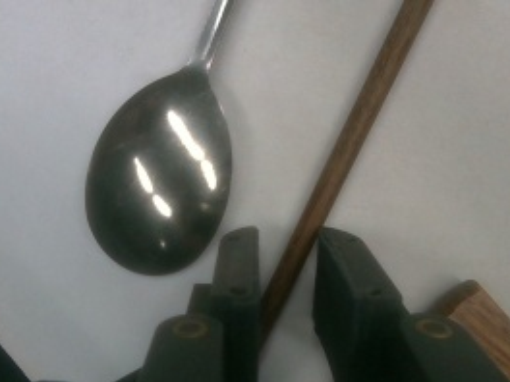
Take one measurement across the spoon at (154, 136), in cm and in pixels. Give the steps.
Real size ≈ 3.2 cm
Edge pixels: (101, 136), (229, 137)
Apparent size = √((229 - 101)² + (137 - 136)²) = 128 px
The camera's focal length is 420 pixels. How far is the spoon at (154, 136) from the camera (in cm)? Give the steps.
Distance from the camera = focal length × real size / apparent size = 420 × 3.2 / 128 = 10.5 cm
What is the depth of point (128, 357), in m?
0.114
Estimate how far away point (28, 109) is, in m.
0.114
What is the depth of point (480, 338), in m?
0.100
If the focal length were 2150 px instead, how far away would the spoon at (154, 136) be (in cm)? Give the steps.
Distance from the camera = focal length × real size / apparent size = 2150 × 3.2 / 128 = 53.8 cm
